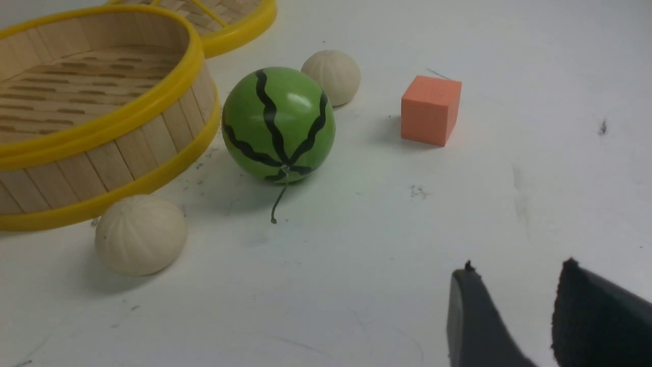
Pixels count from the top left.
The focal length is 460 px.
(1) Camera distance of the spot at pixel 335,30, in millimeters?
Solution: 498 mm
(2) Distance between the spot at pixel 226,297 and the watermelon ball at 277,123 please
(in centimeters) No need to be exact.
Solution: 10 cm
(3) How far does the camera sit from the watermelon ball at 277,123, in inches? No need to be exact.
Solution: 11 in
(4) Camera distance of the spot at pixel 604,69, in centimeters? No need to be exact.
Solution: 38 cm
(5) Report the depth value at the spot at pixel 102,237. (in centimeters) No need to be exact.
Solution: 26 cm
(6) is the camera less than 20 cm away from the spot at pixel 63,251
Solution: no
